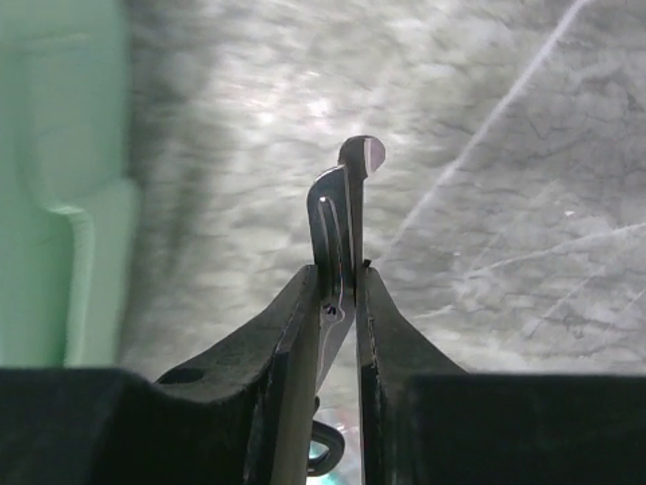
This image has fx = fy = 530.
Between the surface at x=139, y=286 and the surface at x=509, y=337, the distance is eighteen centimetres.
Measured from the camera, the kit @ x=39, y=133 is seventeen centimetres away.
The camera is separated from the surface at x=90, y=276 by twenty centimetres.
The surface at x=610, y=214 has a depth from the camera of twenty centimetres.
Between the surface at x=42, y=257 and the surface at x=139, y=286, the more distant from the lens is the surface at x=139, y=286.
